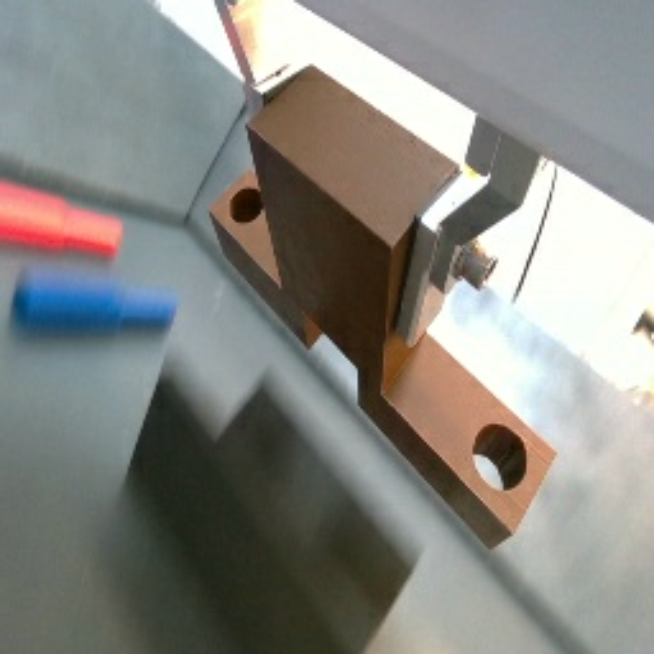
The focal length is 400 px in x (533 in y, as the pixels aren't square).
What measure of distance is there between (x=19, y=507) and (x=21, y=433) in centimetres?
3.2

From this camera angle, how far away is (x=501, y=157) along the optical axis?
0.087 m

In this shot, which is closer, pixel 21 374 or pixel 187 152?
pixel 21 374

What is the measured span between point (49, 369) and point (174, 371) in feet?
0.282

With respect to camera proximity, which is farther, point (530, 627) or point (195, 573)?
point (530, 627)

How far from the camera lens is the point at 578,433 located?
366 mm

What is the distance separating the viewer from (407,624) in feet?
0.736

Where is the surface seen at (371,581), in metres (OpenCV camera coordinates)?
(0.026, 0.093, 0.195)

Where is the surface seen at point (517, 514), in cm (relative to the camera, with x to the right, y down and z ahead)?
(7.2, 5.1, 14.5)

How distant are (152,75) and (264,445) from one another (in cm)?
42.4

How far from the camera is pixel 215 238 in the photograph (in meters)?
0.494

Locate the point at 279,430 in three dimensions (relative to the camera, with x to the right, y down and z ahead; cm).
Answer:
(-2.4, 4.5, 23.9)

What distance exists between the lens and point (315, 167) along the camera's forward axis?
0.121 metres

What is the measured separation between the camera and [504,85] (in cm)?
6.4

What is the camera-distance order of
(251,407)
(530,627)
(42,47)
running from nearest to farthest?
(251,407)
(530,627)
(42,47)

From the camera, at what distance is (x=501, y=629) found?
27.0 centimetres

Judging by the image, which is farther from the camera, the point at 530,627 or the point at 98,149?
the point at 98,149

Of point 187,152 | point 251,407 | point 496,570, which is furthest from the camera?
point 187,152

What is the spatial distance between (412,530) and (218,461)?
0.190 meters

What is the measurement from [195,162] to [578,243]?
481 millimetres

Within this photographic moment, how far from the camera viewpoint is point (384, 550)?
20.5 cm

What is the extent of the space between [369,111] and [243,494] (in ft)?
0.377

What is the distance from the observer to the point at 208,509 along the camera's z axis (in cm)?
16.3
